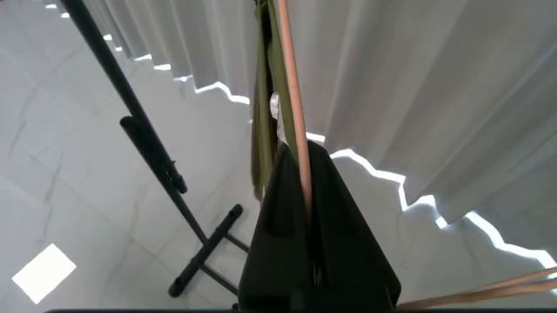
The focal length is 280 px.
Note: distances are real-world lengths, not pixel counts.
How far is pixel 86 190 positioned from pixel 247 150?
0.722m

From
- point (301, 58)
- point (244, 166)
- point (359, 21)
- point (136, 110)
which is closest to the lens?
point (136, 110)

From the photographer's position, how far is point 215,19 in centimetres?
119.1

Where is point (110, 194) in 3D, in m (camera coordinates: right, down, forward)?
(-0.718, 0.166, 1.213)

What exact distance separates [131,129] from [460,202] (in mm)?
1143

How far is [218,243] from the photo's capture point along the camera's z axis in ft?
3.633

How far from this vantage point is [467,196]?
104.0cm

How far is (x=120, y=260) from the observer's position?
3.502ft

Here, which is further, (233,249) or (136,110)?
(233,249)

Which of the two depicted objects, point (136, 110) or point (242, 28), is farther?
point (242, 28)

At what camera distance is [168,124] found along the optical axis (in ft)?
4.667

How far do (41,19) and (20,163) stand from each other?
1.175 m

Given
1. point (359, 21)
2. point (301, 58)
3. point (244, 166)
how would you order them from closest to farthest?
point (359, 21)
point (301, 58)
point (244, 166)

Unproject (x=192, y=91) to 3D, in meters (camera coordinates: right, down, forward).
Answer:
(-0.457, -0.353, 1.547)

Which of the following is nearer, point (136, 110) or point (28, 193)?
point (136, 110)

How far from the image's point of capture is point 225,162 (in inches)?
51.73

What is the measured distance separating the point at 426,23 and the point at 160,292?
3.936 feet

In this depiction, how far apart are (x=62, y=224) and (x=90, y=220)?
10.6 cm

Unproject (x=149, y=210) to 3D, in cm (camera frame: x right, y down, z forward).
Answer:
(-53.0, 22.9, 117.5)

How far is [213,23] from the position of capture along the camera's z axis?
121.1 cm

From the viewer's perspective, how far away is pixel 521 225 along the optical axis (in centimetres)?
102.7

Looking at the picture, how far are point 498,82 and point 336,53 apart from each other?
0.471 metres

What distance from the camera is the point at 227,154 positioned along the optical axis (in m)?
1.335
